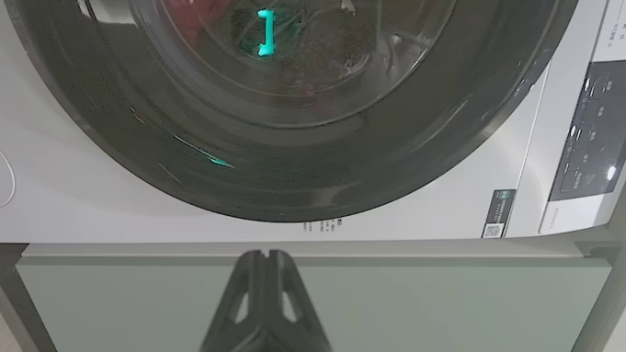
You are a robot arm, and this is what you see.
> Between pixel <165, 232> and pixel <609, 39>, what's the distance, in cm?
Roughly 50.3cm
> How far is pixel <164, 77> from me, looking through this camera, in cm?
Roughly 43.9cm
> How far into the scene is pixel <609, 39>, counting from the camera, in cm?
Roughly 44.4cm
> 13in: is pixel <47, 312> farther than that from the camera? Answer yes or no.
Yes
